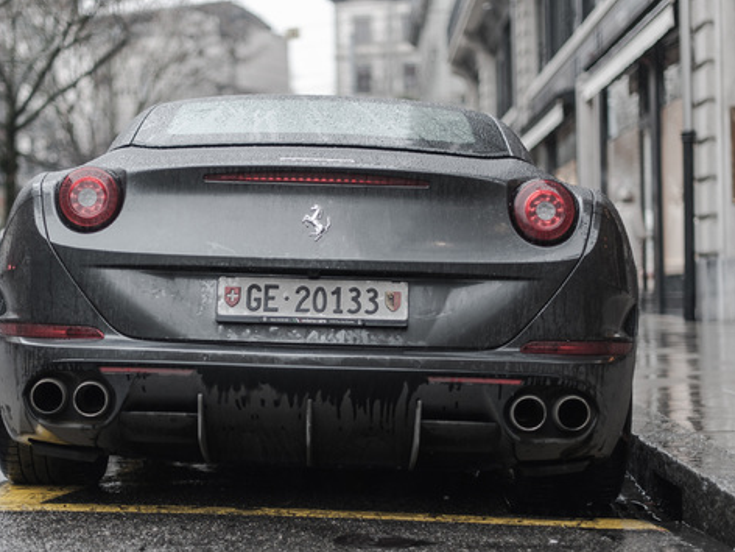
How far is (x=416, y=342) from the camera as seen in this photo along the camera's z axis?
351cm

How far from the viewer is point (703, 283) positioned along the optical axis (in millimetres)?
13976

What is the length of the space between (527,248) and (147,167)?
1.14m

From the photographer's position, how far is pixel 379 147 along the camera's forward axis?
388cm

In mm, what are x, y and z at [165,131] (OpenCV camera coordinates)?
(-662, -473, 4125)

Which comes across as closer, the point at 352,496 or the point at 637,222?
the point at 352,496

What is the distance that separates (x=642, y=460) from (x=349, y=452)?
141 cm

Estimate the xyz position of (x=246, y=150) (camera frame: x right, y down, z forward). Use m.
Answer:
(-0.37, -0.38, 3.81)

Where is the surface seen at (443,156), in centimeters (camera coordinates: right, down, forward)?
(23, -36, 386)

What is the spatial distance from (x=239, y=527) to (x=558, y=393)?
990mm

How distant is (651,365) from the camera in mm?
8107

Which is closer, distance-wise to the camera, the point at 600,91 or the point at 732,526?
the point at 732,526

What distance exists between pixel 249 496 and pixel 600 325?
1.30m

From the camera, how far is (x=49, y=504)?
390 cm

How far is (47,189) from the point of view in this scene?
3762 millimetres

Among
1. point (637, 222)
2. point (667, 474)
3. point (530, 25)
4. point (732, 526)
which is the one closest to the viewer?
point (732, 526)

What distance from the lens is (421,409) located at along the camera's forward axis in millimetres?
3500

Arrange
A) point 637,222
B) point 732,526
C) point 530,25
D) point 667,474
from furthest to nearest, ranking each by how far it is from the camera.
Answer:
point 530,25, point 637,222, point 667,474, point 732,526

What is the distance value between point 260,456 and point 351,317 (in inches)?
19.6

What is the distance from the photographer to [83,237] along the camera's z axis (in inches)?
143

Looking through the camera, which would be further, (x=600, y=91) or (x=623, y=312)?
(x=600, y=91)

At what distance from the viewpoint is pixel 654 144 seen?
54.9 ft

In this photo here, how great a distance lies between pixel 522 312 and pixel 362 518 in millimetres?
809
